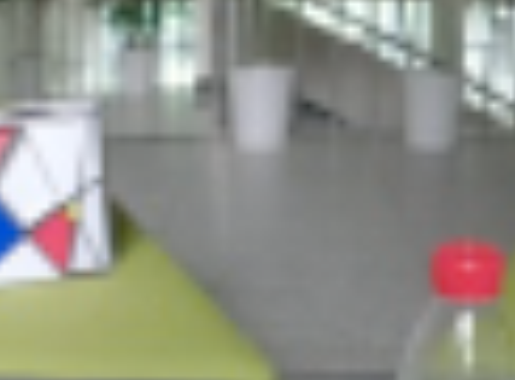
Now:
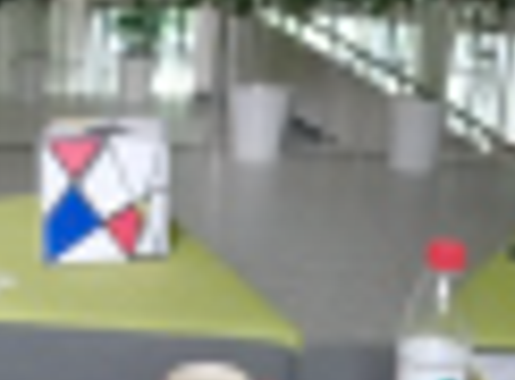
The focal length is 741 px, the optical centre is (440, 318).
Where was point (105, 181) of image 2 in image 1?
[25, 183]
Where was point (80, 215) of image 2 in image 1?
out of view
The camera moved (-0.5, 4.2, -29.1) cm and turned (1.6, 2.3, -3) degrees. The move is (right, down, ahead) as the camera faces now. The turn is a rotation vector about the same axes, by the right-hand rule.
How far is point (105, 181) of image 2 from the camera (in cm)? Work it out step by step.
Match in image 1: (25, 183)
Lens distortion: too large to triangulate
Depth by eye ≈ 107.3 cm
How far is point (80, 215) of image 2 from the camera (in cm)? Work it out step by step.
Match in image 1: out of view, so can't triangulate
Depth by eye ≈ 107.5 cm
